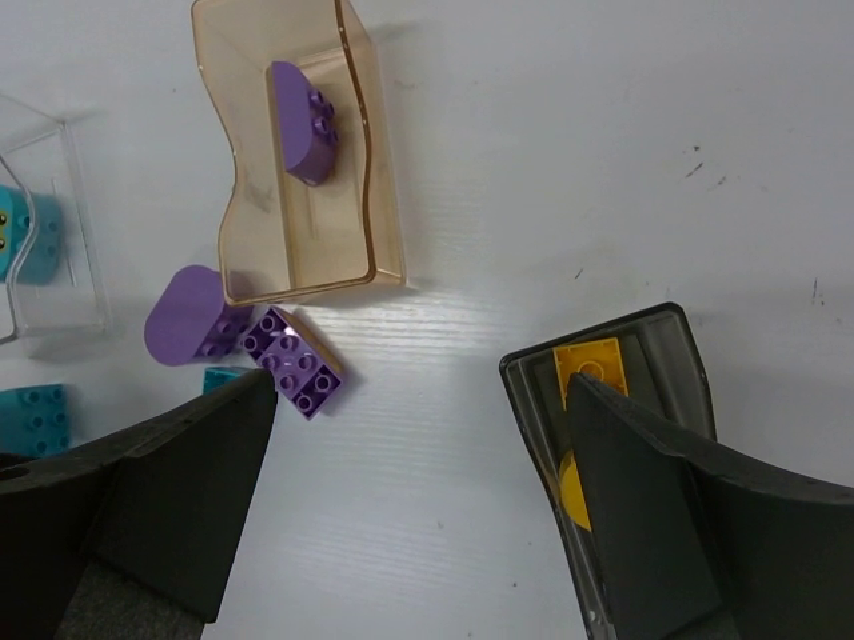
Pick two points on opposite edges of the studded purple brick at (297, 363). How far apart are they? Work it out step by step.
Actual size ≈ 6.0 cm
Edge pixels: (258, 322), (329, 398)
Apparent size = √((329 - 258)² + (398 - 322)²) = 104 px
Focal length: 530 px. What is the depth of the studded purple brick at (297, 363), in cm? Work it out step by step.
Distance from the camera = focal length · actual size / apparent size = 530 · 6.0 / 104 = 30.6 cm
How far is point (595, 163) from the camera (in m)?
0.285
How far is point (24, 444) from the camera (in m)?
0.323
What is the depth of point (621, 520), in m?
0.104
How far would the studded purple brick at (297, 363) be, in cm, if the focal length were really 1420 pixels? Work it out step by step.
Distance from the camera = focal length · actual size / apparent size = 1420 · 6.0 / 104 = 81.9 cm
